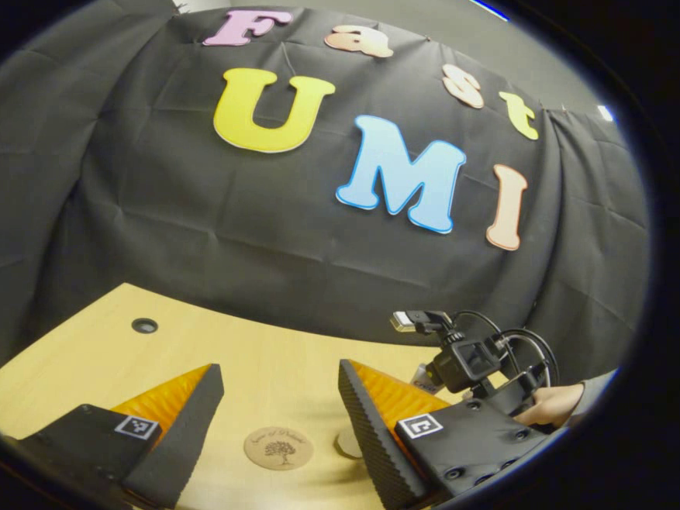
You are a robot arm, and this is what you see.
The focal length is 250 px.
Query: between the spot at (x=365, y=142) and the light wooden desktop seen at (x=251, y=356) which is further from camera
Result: spot at (x=365, y=142)
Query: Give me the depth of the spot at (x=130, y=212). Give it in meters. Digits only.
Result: 0.564
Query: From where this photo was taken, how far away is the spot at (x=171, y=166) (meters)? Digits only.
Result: 0.572
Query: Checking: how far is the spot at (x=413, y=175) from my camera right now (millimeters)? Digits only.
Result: 745
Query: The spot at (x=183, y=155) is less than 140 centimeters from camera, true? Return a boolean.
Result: true
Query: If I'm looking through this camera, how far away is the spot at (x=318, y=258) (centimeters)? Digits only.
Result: 73.3
